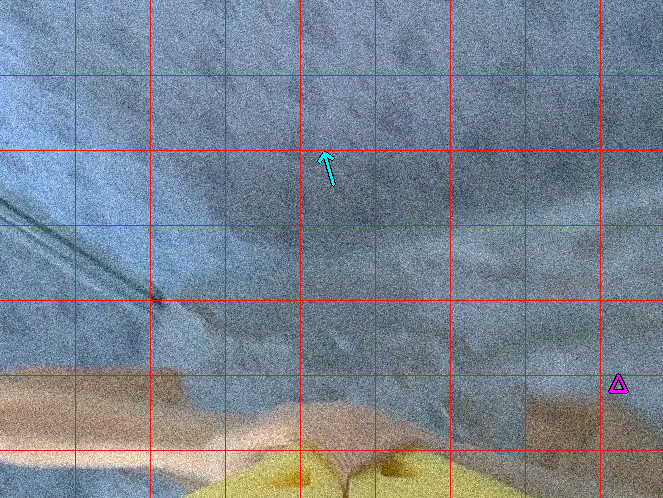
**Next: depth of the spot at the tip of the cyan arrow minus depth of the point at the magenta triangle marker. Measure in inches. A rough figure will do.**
6

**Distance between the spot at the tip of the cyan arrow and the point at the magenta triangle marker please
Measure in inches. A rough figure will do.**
14

